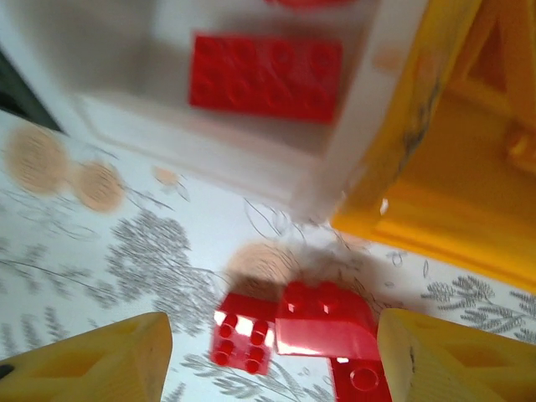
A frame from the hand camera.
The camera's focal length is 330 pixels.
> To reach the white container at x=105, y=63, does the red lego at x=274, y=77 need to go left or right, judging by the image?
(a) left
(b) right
(a)
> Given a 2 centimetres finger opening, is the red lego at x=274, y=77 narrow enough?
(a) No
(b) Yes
(a)
